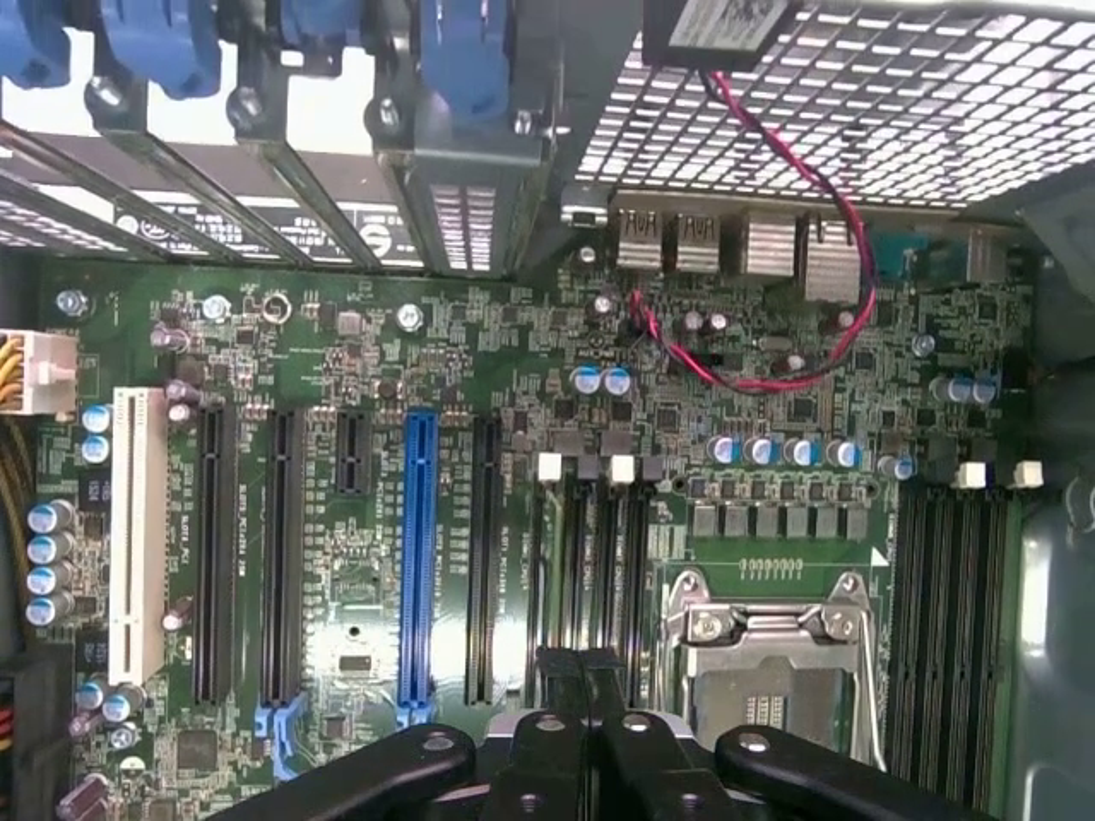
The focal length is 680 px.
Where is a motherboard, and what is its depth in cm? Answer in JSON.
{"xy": [428, 479], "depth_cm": 21.1}
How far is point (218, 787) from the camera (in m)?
0.21
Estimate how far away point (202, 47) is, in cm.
9.3
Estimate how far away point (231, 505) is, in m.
0.21
